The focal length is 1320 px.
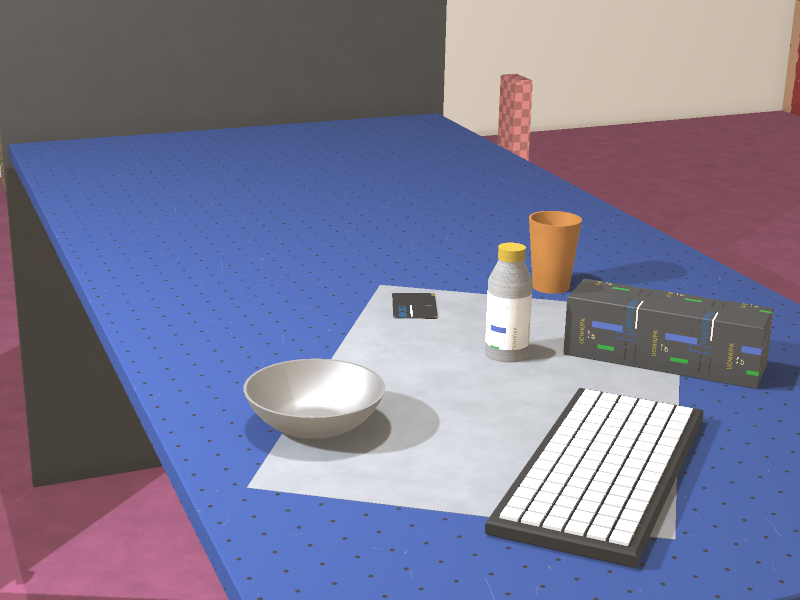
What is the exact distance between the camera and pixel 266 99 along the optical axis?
2.495m

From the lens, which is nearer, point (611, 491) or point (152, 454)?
point (611, 491)

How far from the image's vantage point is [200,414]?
4.372 feet

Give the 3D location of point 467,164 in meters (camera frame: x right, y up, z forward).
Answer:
(0.116, 0.233, 2.271)

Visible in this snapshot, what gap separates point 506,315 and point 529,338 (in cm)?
5.1

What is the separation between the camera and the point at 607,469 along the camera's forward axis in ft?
3.943

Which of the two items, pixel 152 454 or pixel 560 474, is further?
pixel 152 454

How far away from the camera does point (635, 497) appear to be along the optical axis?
115.4 centimetres

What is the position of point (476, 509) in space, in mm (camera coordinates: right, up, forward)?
(67, -185, 1163)

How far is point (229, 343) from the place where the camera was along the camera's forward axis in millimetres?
1507

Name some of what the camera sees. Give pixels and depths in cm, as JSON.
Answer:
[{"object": "bottle", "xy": [509, 306], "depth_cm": 144.6}, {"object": "keyboard", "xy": [599, 477], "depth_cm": 118.7}]

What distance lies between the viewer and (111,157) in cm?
227.0

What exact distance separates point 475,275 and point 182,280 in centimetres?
38.2

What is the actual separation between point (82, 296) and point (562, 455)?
0.728 meters

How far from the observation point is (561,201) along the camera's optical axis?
2.071m

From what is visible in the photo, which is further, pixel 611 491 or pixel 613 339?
pixel 613 339

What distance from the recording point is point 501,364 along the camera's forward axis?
1.464 meters

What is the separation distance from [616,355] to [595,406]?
6.00 inches
